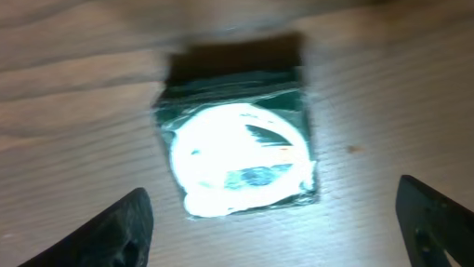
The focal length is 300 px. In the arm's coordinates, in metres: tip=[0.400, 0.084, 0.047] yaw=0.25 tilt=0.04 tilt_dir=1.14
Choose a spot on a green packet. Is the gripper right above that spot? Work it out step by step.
Green packet: at (232, 116)
Spot straight below the gripper: (264, 158)
Gap right in the image ≈ -0.012 m
Gap up in the image ≈ 0.018 m
Image right, in the arm's axes = (cos(yaw), sin(yaw)) = (cos(0.25), sin(0.25)) = (0.969, 0.247)
Image up, in the arm's axes = (-sin(yaw), cos(yaw)) = (-0.247, 0.969)
Move = gap right × image right + gap up × image up = -0.012 × (0.969, 0.247) + 0.018 × (-0.247, 0.969) = (-0.016, 0.014) m
Target = tip + move = (0.400, 0.084) + (-0.016, 0.014) = (0.384, 0.098) m
Distance to move = √((-0.016)² + 0.014²) = 0.021 m
Lined up (within 0.02 m)? 0.021 ≥ 0.02, so no
